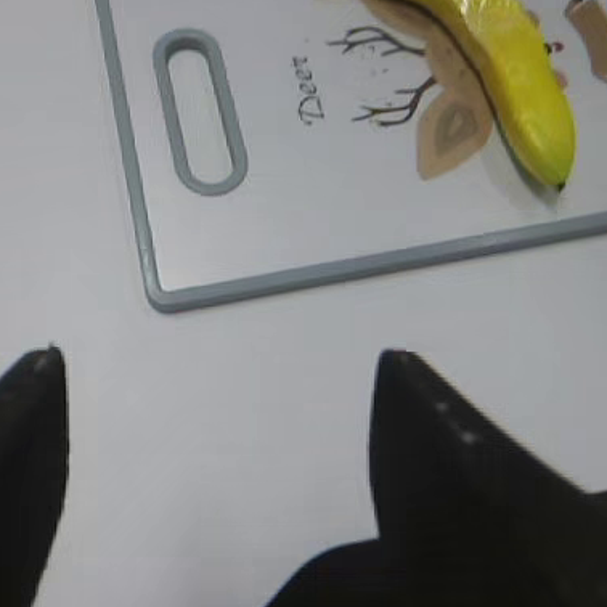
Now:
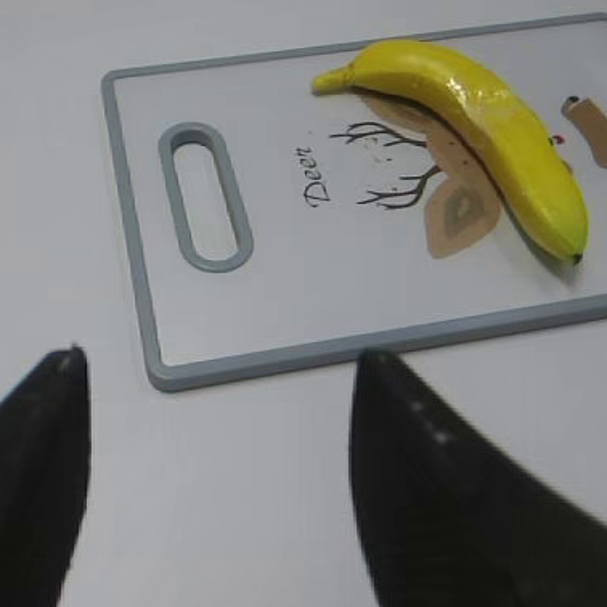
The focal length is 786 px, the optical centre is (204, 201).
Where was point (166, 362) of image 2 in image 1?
[164, 287]
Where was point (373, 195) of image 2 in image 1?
[367, 110]
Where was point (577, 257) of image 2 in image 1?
[560, 185]
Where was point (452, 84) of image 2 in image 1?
out of view
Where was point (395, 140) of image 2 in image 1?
[393, 48]
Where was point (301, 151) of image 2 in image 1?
[297, 61]
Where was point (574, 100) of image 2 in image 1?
[578, 0]
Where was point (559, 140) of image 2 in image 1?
[558, 47]
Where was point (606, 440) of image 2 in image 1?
[569, 358]
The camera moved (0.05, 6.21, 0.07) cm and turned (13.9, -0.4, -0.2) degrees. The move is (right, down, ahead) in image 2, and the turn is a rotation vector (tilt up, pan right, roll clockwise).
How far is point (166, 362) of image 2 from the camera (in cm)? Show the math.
Match in image 1: (164, 287)
Lens distortion: small
Without the rotation = (164, 287) rotated by (-13.9, 0.4, 0.2) degrees = (167, 489)
Shift in y = 489 - 362 = 127 px
Pixels from centre = 489 - 201 = 288 px
Depth = (focal length · move down - pixels from centre · move ahead) / shift = (786 · 6.21 - 288 · 0.07) / 127 = (4881.06 - 20.16) / 127 = 4860.9 / 127 = 38.3 cm
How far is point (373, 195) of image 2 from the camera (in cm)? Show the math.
Match in image 1: (367, 110)
Lens distortion: small
Without the rotation = (367, 110) rotated by (-13.9, 0.4, 0.2) degrees = (373, 302)
Shift in y = 302 - 195 = 107 px
Pixels from centre = 302 - 201 = 101 px
Depth = (focal length · move down - pixels from centre · move ahead) / shift = (786 · 6.21 - 101 · 0.07) / 107 = (4881.06 - 7.07) / 107 = 4873.99 / 107 = 45.6 cm
